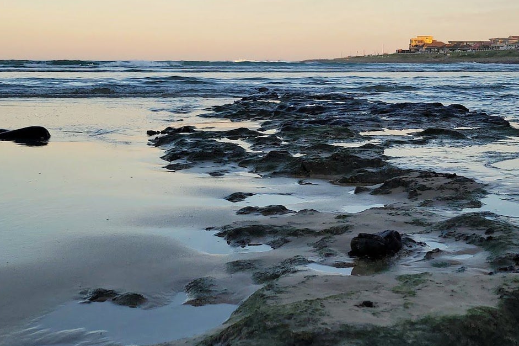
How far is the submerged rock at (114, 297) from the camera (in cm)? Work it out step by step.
Edge pixels: (81, 293), (146, 301)
True size ≈ 33.1 cm
Size in the image = √((146 - 81)² + (301 - 293)²) = 65 px
Focal length ≈ 600 px
Distance from the camera = focal length · true size / size in the image = 600 · 33.1 / 65 = 305.5 cm
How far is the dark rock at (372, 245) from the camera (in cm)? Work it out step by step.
Edge pixels: (349, 251), (402, 244)
True size ≈ 31.4 cm
Size in the image = √((402 - 349)² + (251 - 244)²) = 53 px
Distance from the camera = focal length · true size / size in the image = 600 · 31.4 / 53 = 355.5 cm
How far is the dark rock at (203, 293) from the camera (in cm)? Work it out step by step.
Edge pixels: (185, 291), (225, 291)
True size ≈ 20.9 cm
Size in the image = 225 - 185 = 40 px
Distance from the camera = focal length · true size / size in the image = 600 · 20.9 / 40 = 313.5 cm
